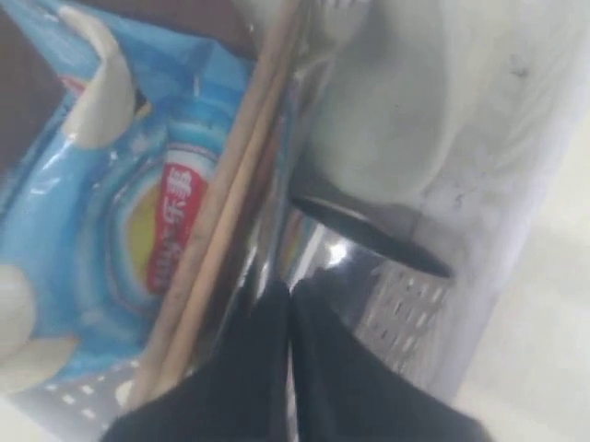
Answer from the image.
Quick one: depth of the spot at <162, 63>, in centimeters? The depth is 12.3 centimeters.
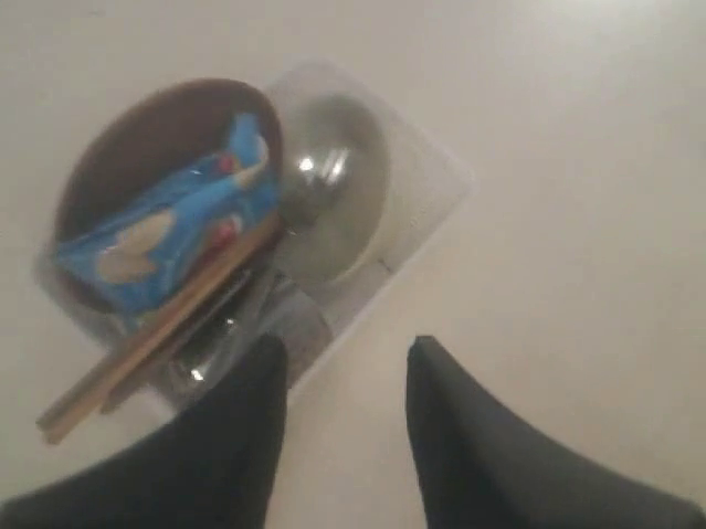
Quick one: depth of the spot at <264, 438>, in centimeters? The depth is 9.6 centimeters.
